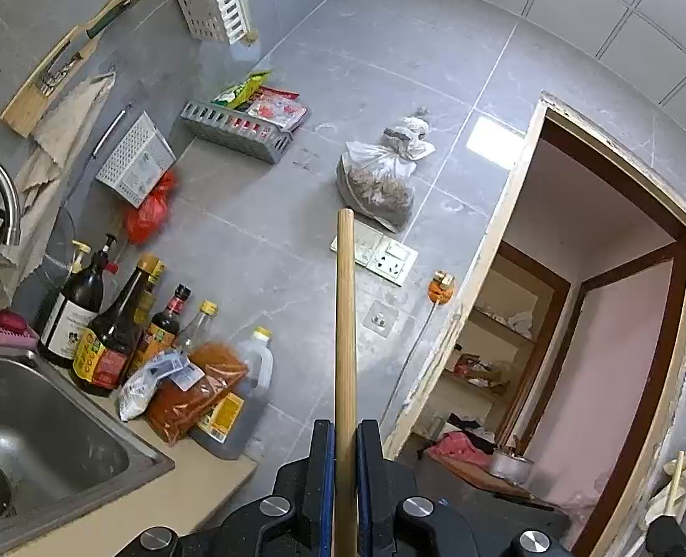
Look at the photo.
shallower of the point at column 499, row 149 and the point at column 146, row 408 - The point at column 146, row 408.
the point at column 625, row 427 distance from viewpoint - 1021 millimetres.
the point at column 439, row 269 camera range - 800 millimetres.
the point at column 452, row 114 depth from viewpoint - 900 millimetres.
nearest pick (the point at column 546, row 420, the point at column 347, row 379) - The point at column 347, row 379.
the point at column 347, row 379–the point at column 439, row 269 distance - 704 millimetres.
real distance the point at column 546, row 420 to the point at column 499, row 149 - 1415 millimetres.
